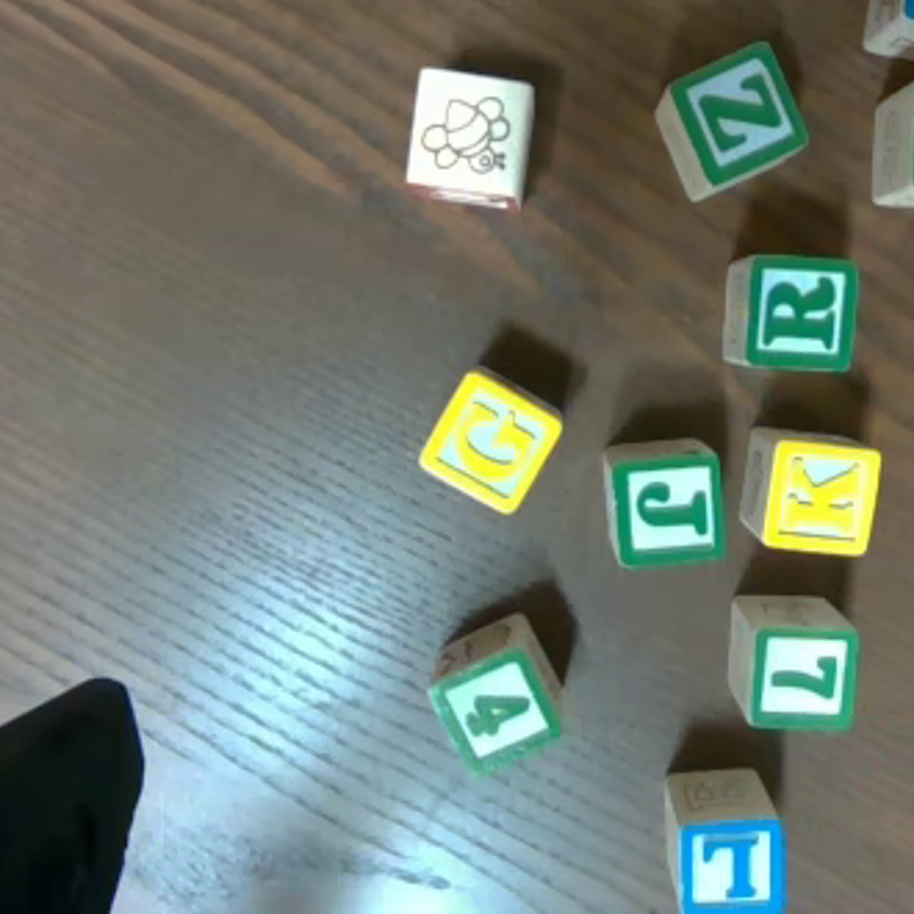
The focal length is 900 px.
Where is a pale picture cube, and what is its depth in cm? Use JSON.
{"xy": [469, 109], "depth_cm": 23.6}
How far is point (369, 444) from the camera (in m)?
0.275
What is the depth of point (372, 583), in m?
0.279
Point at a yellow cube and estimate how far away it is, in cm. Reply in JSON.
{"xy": [494, 433], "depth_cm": 24.5}
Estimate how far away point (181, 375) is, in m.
0.271
